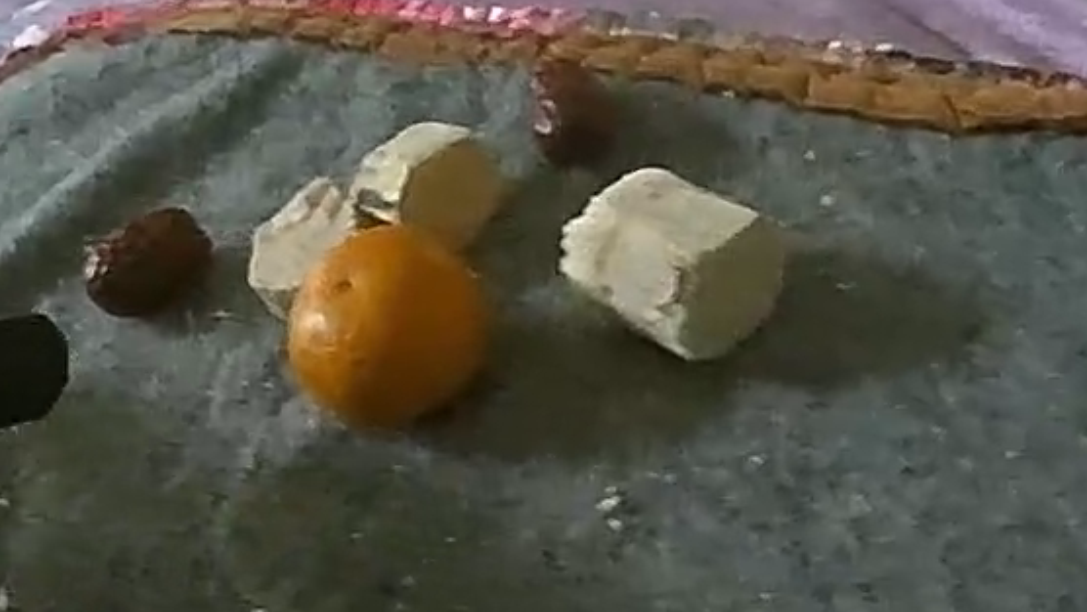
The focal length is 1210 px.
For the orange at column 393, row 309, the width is 3.4 cm.
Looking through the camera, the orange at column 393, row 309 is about 19.1 cm away.
